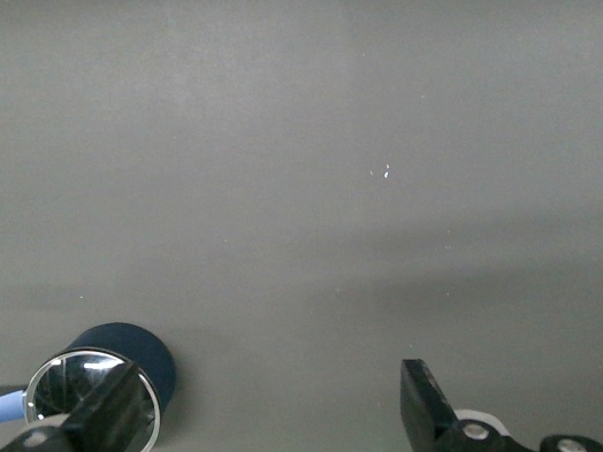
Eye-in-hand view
1. So how far away from us is the spot at pixel (398, 148) in this picture?
Close to 55.6 centimetres.
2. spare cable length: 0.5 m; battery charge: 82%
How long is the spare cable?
The spare cable is 0.5 m long.
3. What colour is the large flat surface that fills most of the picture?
Plain grey
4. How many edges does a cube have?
A cube has 12 edges.
5. Camera-to-dark blue container seen at (142, 355) range?
The dark blue container seen at (142, 355) sits about 58.5 centimetres away.
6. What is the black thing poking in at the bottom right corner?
A gripper finger
7. Between the spot at pixel (215, 142) and the dark blue container seen at (142, 355), how far is it?
About 29.5 centimetres apart.
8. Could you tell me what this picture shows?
A mostly bare grey surface with a few tiny white specks, a dark blue cylindrical object with a shiny round end at the lower left, and black gripper fingers along the bottom edge.
